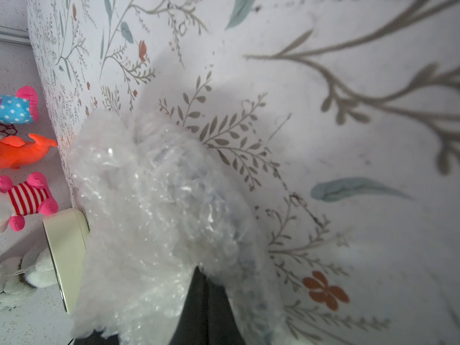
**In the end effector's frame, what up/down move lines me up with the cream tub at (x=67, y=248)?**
It's 22.5 cm down in the gripper's frame.

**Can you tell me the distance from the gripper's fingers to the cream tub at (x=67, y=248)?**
Looks like 42.8 cm.

